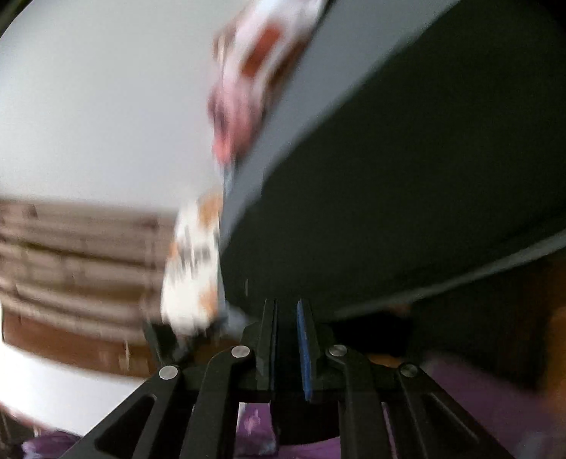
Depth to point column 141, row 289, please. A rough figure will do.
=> 112 cm
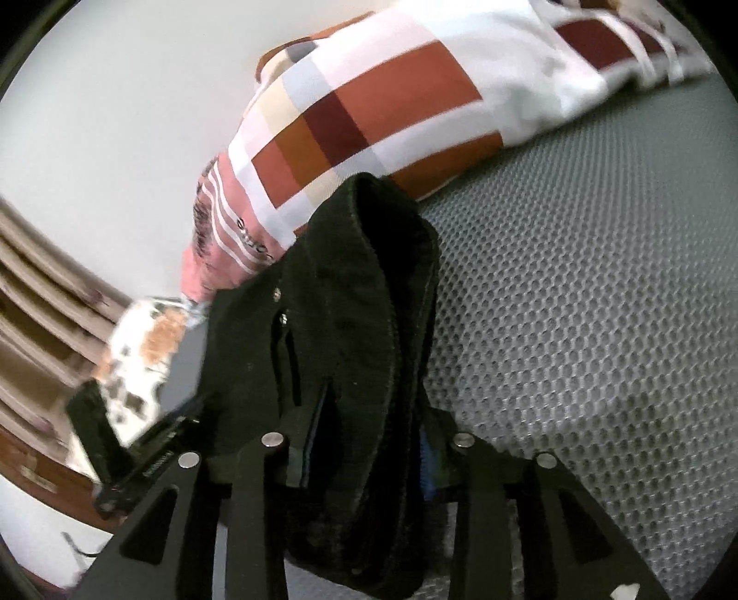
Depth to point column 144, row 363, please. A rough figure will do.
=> 58 cm
